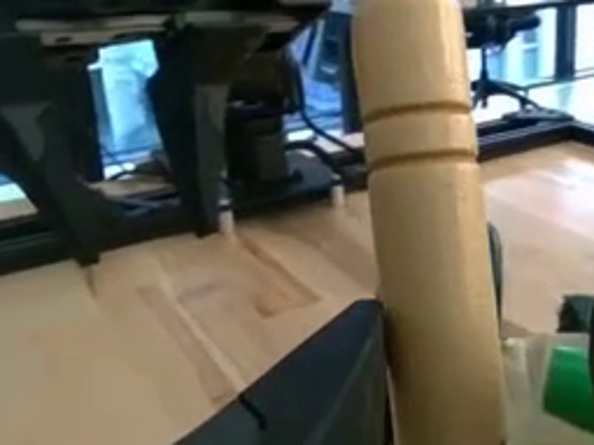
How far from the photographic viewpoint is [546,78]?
4274 millimetres

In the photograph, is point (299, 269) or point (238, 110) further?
point (238, 110)

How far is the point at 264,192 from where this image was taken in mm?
691

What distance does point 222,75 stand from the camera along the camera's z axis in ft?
0.952

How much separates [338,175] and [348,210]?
2.00 inches

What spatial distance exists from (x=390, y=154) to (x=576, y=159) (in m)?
0.719

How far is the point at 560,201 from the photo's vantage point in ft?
2.176

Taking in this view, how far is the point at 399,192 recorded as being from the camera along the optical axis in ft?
0.342

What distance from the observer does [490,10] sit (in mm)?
2588

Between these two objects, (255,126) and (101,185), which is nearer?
(255,126)

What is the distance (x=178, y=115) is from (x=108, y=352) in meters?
0.249

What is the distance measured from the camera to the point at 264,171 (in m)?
0.696

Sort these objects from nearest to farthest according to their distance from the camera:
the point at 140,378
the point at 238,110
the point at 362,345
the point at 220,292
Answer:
the point at 362,345
the point at 140,378
the point at 220,292
the point at 238,110

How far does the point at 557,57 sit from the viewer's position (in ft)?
13.929

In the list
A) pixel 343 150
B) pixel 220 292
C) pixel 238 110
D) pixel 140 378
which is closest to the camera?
pixel 140 378

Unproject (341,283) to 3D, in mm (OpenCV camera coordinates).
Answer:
(34, 44, 554)

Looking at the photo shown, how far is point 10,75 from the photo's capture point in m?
0.260

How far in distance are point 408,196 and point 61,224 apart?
0.638ft

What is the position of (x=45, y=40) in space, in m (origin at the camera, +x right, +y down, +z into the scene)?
(-0.083, -0.062, 0.271)

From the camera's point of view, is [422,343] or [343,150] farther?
[343,150]

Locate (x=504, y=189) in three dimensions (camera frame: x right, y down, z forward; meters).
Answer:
(0.199, -0.031, 0.702)

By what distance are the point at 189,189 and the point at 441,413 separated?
20.3 centimetres
